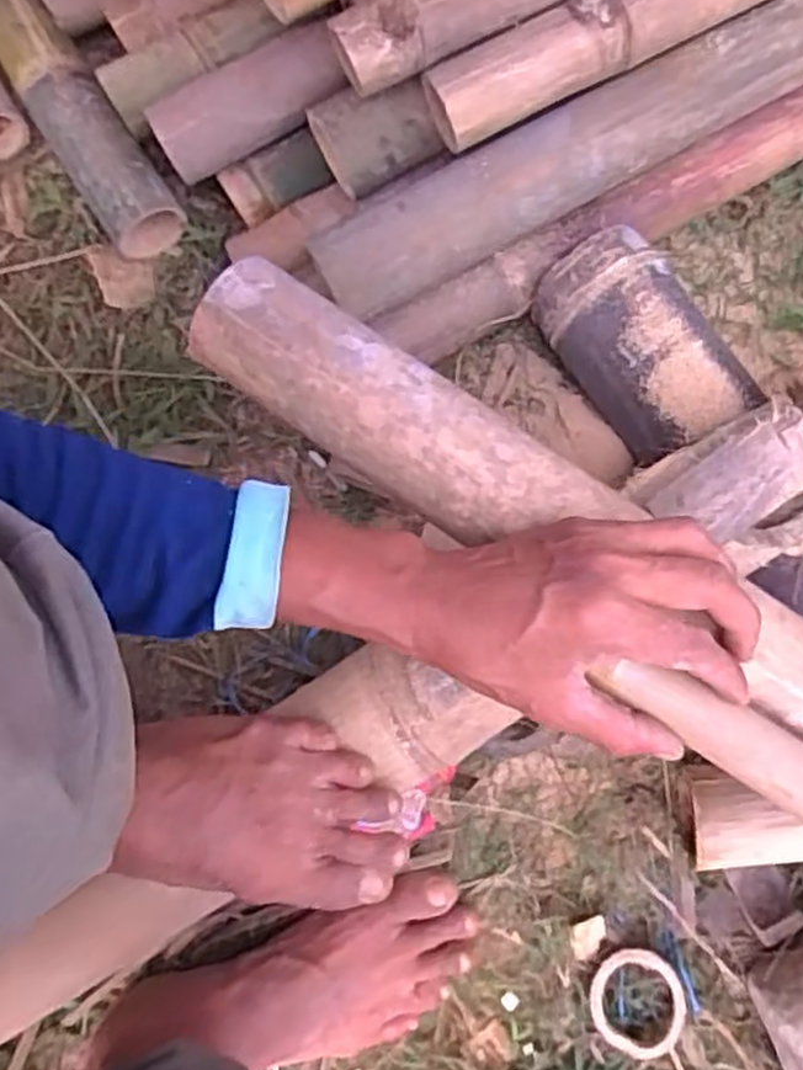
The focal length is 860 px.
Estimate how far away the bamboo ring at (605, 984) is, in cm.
56.5
